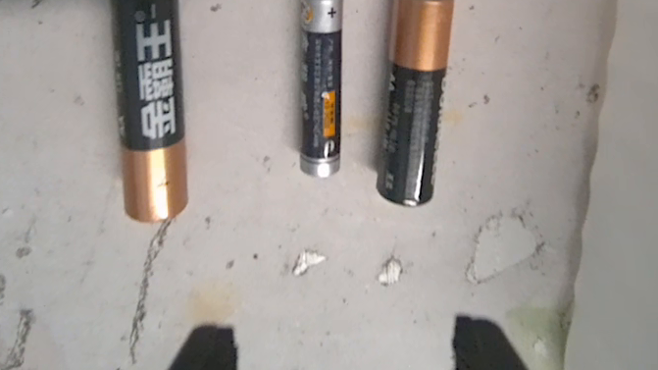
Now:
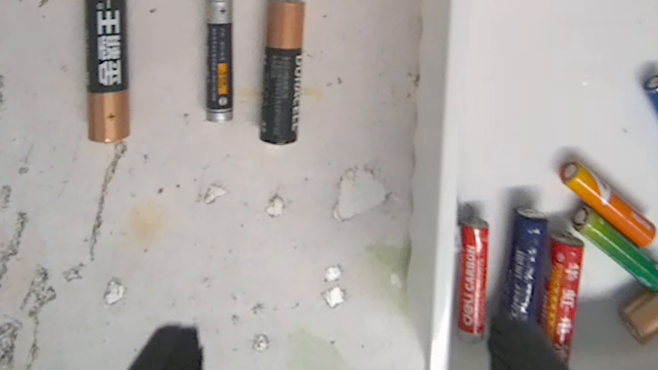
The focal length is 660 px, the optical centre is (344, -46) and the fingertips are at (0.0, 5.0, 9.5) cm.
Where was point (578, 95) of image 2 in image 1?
out of view
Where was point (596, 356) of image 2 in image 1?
out of view
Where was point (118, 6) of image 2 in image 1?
[167, 12]
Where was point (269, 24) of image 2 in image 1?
[396, 28]
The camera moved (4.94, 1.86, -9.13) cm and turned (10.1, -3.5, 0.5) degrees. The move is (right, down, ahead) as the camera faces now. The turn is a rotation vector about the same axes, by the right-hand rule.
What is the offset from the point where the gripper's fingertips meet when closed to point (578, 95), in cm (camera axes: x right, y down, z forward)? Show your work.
In image 1: out of view, so can't triangulate
Depth by eye ≈ 26.3 cm
Right of the camera ≈ 9.3 cm
Down from the camera ≈ 5.2 cm
Offset = (right, down, depth) − fingertips = (9.3, 5.2, 26.3) − (0.0, 5.0, 9.5) = (9.3, 0.2, 16.8) cm
Between the fingers? no
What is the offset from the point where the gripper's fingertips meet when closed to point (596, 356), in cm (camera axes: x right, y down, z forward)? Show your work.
In image 1: out of view, so can't triangulate
Depth by eye ≈ 26.3 cm
Right of the camera ≈ 10.1 cm
Down from the camera ≈ 14.9 cm
Offset = (right, down, depth) − fingertips = (10.1, 14.9, 26.3) − (0.0, 5.0, 9.5) = (10.1, 9.9, 16.8) cm
Between the fingers? no
